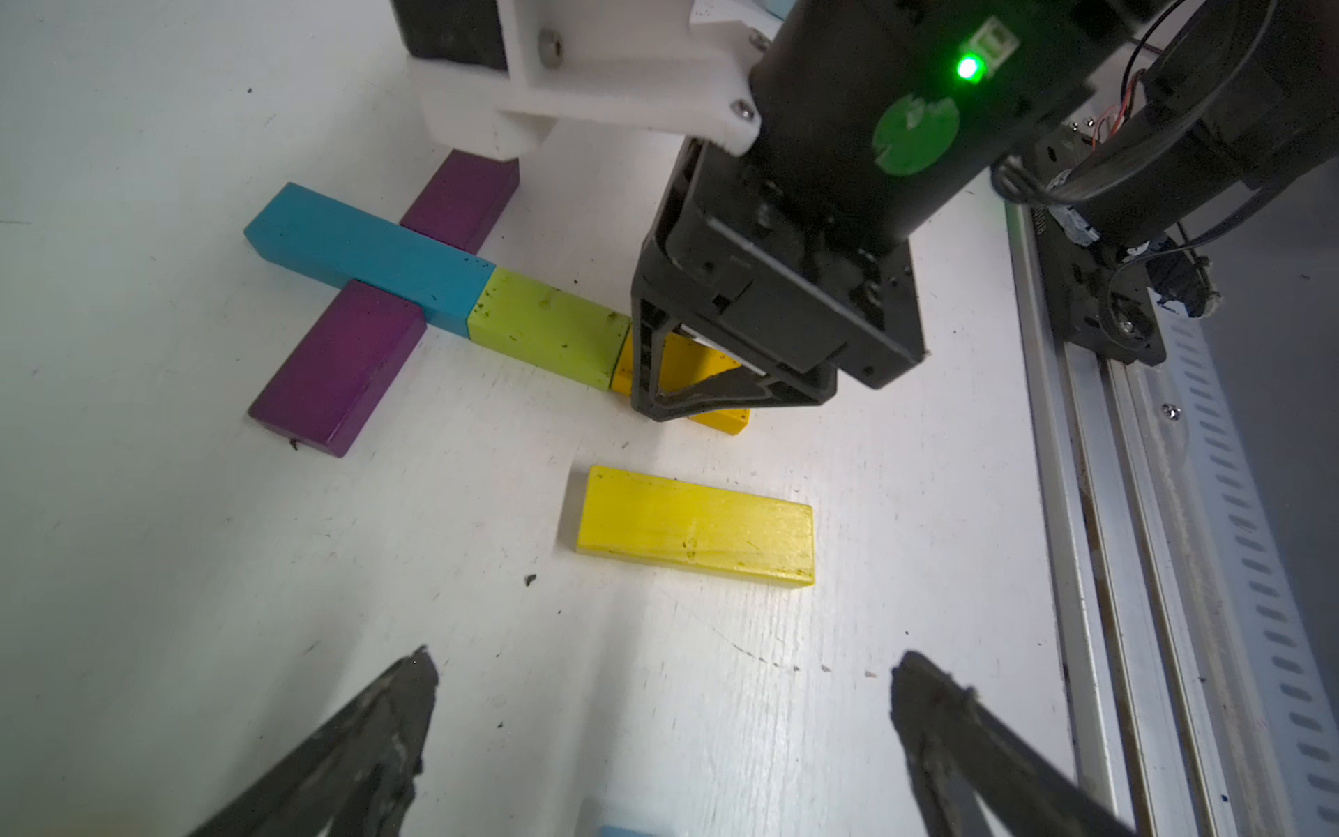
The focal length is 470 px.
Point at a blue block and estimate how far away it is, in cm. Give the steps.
Location: (318, 236)
Edge pixels: (259, 213), (476, 299)
Size in the image = √((476 - 259)² + (299 - 213)²) = 233 px
Physical size ≈ 9.0 cm
Distance = focal length · physical size / size in the image = 470 · 9.0 / 233 = 18.2 cm
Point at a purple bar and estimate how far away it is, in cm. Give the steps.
Location: (318, 399)
Edge pixels: (292, 439), (386, 293)
Size in the image = √((386 - 292)² + (439 - 293)²) = 174 px
Physical size ≈ 6.0 cm
Distance = focal length · physical size / size in the image = 470 · 6.0 / 174 = 16.2 cm
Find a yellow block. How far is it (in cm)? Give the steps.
Location: (648, 518)
Edge pixels: (584, 507), (813, 547)
Size in the image = √((813 - 584)² + (547 - 507)²) = 232 px
Physical size ≈ 8.9 cm
Distance = focal length · physical size / size in the image = 470 · 8.9 / 232 = 18.0 cm
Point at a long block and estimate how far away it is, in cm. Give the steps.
Location: (537, 323)
Edge pixels: (477, 301), (618, 354)
Size in the image = √((618 - 477)² + (354 - 301)²) = 151 px
Physical size ≈ 6.0 cm
Distance = focal length · physical size / size in the image = 470 · 6.0 / 151 = 18.7 cm
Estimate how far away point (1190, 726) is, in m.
0.200
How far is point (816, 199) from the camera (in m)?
0.118
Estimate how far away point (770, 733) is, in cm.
16.6
